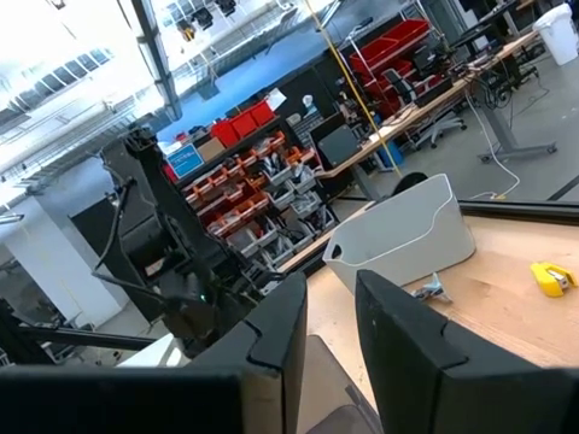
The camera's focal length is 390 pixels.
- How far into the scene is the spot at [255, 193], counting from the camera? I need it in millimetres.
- Depth: 2466 millimetres.
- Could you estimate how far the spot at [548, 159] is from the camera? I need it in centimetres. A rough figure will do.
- Around 264 centimetres.
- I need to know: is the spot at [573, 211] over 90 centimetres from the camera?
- nope
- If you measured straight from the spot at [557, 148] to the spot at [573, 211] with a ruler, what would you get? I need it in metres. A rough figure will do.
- About 2.78 metres.
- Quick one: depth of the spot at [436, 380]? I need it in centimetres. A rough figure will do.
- The camera is 6 centimetres from the spot at [436, 380].
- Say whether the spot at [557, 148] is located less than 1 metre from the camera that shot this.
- nope
